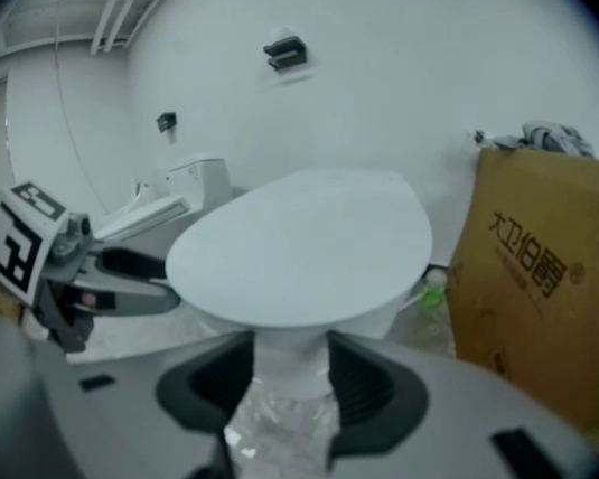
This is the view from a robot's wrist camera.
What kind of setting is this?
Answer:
A white-walled room with toilets
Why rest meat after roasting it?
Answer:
Resting lets the juices settle back through the meat, so less runs out when it's cut.
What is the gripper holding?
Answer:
The gripper doesn't appear to be holding anything.
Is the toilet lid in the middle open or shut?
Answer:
Shut
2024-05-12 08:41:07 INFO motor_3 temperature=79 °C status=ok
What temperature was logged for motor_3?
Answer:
The logged temperature for motor_3 was 79 °C.
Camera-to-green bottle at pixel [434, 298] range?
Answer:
59.4 centimetres.
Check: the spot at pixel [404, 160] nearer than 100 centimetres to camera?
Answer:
Yes.
